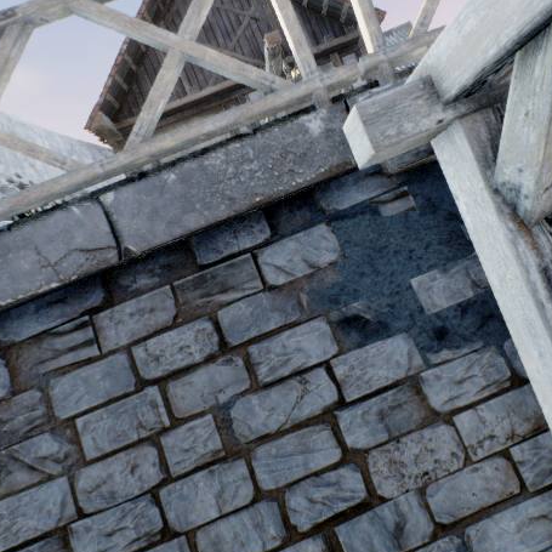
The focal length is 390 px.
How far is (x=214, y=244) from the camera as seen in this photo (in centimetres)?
229

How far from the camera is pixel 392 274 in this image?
2.20 meters

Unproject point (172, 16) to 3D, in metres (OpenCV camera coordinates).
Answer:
(-2.12, -5.39, 7.75)

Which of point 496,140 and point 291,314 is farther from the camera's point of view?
point 291,314

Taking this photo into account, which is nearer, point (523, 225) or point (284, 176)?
point (523, 225)

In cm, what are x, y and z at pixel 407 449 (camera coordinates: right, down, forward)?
(70, 90, 209)

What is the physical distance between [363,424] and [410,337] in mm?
528

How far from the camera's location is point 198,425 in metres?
2.18

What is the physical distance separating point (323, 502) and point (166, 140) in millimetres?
2110

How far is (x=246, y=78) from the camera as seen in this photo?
2.13 m

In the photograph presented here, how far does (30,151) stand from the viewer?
216 cm

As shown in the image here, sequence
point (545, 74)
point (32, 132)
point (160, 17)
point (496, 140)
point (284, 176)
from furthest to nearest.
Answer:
point (160, 17) → point (32, 132) → point (284, 176) → point (496, 140) → point (545, 74)

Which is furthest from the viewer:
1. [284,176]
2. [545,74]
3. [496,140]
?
[284,176]

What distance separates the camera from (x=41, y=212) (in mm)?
2252

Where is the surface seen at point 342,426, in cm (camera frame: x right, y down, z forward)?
(36, 79, 213)

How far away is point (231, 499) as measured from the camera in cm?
212

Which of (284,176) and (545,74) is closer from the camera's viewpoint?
(545,74)

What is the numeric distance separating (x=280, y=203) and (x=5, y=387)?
73.3 inches

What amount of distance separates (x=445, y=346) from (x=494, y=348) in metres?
0.26

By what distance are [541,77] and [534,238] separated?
587mm

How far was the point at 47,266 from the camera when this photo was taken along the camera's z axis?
2110 millimetres

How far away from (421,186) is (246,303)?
49.0 inches

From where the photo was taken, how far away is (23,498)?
86.6 inches
